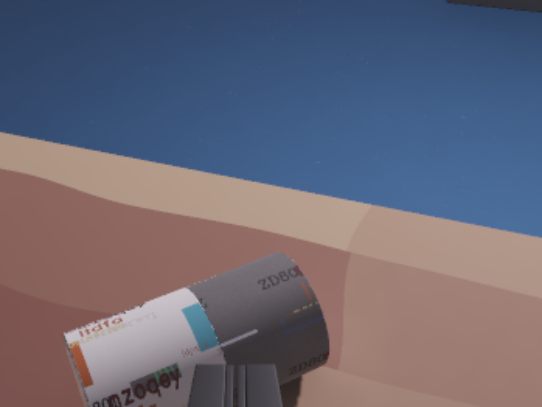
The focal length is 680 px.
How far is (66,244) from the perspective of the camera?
0.234 meters

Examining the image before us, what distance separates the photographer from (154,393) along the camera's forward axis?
6.18 inches

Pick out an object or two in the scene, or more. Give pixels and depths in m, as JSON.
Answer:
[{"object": "battery", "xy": [185, 331], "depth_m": 0.163}]

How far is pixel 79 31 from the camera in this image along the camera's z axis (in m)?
2.381

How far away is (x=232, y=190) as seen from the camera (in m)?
0.257

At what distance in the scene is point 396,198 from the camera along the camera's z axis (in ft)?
5.342

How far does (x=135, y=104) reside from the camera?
6.501 feet

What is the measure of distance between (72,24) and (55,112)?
2.051ft

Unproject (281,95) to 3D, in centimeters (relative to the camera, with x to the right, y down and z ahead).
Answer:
(3.2, -32.1, 201.0)

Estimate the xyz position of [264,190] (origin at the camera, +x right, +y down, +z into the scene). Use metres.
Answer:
(-0.002, -0.005, 0.257)

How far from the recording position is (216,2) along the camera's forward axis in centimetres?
256.2

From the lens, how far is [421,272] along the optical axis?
222 mm

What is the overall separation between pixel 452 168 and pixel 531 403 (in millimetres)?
1586
